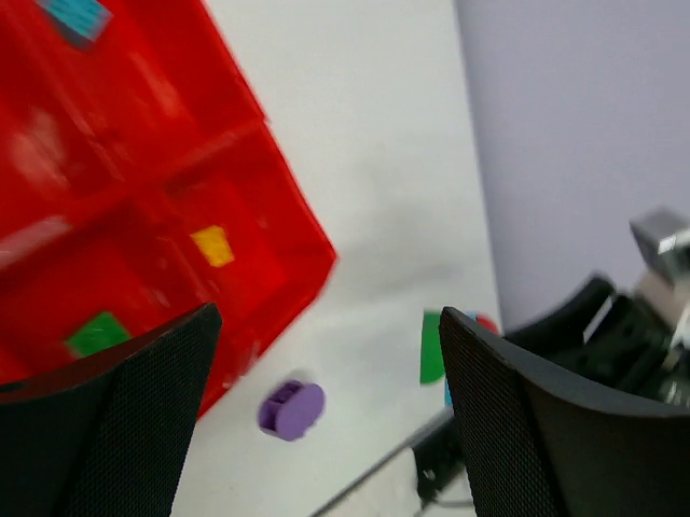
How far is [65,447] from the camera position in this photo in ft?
0.228

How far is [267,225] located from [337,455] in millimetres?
270

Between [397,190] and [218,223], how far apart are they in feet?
0.949

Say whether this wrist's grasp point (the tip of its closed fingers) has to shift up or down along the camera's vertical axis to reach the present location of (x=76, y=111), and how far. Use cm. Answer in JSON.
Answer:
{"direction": "up", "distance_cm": 10.3}

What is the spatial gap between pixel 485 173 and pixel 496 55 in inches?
8.20

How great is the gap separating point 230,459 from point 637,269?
2.176 ft

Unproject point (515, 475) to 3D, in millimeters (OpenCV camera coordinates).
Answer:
(34, 42, 83)

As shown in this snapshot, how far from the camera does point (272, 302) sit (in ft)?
1.332

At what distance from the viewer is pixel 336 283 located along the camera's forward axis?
494mm

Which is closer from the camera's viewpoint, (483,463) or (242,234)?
(483,463)

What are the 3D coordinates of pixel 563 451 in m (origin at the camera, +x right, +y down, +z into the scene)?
(0.034, 0.030, 0.065)

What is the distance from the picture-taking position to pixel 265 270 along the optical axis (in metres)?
0.417

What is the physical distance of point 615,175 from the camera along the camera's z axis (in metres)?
0.664

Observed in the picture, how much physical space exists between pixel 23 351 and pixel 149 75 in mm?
230

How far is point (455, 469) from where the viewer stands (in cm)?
60.3

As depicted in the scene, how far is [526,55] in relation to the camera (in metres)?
0.714

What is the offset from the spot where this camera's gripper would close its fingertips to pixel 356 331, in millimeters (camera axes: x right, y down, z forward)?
(21, 67, 362)

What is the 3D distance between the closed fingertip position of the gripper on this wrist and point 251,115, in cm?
23.0

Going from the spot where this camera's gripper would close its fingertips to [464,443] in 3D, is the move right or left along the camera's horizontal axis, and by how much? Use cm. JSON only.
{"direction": "right", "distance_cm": 4.0}

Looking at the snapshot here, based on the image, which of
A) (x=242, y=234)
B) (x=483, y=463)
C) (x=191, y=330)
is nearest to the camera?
(x=483, y=463)

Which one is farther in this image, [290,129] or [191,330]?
[290,129]

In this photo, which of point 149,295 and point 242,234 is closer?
point 149,295

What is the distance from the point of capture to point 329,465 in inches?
18.20

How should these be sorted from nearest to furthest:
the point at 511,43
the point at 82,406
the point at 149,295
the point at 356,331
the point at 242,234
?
the point at 82,406 → the point at 149,295 → the point at 242,234 → the point at 356,331 → the point at 511,43

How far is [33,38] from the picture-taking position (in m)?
0.227

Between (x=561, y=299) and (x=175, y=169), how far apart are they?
27.71 inches

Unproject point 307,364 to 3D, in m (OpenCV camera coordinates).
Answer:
(-0.038, 0.111, 0.453)
